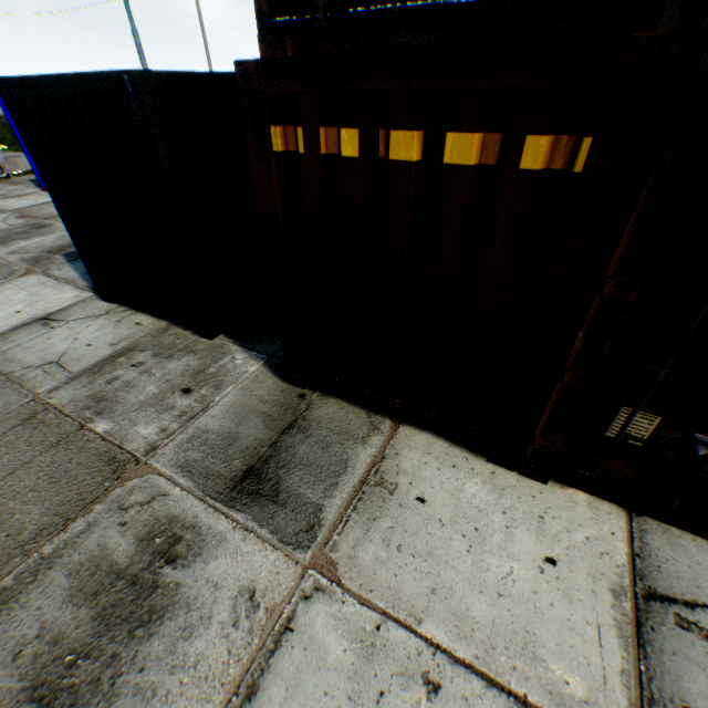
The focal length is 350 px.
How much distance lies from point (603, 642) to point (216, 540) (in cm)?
276

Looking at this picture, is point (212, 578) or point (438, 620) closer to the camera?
point (438, 620)

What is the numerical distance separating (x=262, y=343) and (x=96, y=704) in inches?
143

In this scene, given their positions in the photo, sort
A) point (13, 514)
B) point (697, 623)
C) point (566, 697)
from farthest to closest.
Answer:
point (13, 514) → point (697, 623) → point (566, 697)

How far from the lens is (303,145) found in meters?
2.57

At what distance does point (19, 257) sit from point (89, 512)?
25.4 feet

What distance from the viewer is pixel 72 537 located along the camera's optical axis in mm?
2846

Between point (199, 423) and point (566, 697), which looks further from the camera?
point (199, 423)

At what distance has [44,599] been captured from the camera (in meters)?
2.50

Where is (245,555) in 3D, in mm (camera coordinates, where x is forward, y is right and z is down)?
(2709, -834, 1545)

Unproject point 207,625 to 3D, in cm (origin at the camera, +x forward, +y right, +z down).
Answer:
(236, -98, 181)

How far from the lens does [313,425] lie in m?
3.75

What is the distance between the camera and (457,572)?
2.59 m

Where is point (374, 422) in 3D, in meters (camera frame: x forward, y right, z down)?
(3.77, 0.22, 0.72)

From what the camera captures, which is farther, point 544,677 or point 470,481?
point 470,481

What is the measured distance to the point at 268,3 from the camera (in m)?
2.40

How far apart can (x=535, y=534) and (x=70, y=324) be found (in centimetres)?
665

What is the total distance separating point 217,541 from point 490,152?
3335 millimetres

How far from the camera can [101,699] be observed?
6.82 ft

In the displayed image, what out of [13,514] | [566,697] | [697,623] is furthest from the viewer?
[13,514]

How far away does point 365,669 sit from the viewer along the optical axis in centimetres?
217

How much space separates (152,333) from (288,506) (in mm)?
3625

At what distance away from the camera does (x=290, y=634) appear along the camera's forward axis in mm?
2314
